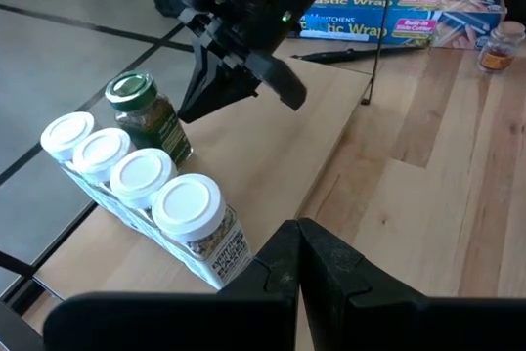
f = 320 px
Q1. width of the green lid in centimeters?
A1. Around 4.2 cm, I'd say.

Q2. How far is the green lid from where the picture was taken in centimeters?
A2. Its depth is about 27.9 cm.

